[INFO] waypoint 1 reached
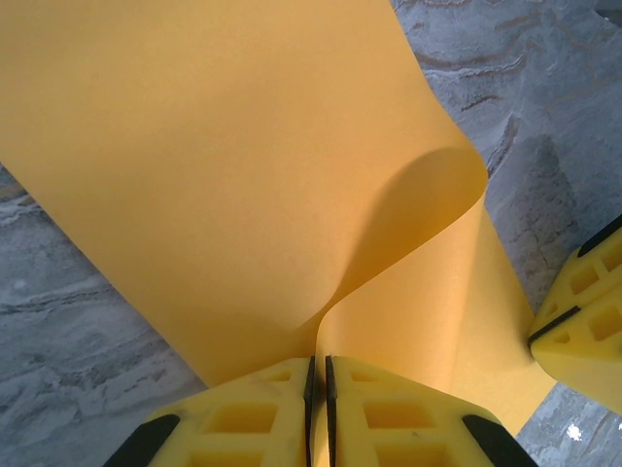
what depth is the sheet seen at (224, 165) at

8.5 centimetres.

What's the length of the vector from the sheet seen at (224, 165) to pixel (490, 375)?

roughly 11.1 centimetres

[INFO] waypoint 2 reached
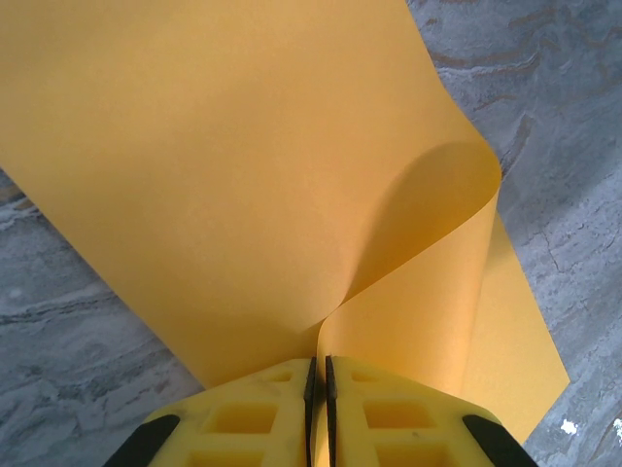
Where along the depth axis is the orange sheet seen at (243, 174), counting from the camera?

About 8.3 centimetres.

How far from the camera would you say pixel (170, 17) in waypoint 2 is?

Roughly 7.4 centimetres from the viewpoint.

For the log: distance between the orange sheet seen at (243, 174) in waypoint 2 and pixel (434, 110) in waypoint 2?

Best guess: 5.6 centimetres.

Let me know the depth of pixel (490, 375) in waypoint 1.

Around 12.9 centimetres.

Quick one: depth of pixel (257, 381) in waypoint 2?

Depth: 7.5 centimetres.

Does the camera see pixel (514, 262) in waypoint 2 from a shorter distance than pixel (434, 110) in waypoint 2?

No.

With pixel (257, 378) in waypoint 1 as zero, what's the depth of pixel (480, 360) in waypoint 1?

About 5.0 centimetres further away.

